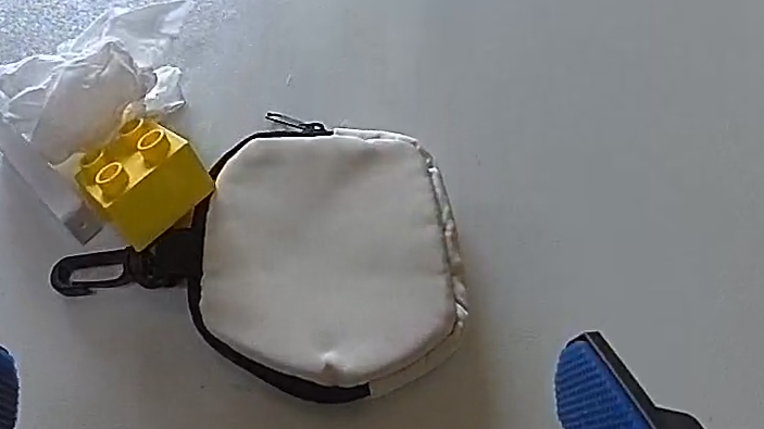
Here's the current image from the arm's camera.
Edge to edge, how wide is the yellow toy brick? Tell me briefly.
I'd put it at 3.2 cm.
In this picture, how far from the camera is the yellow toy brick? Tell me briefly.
I'd say 18.9 cm.
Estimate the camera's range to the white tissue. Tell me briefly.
The camera is 20.6 cm from the white tissue.
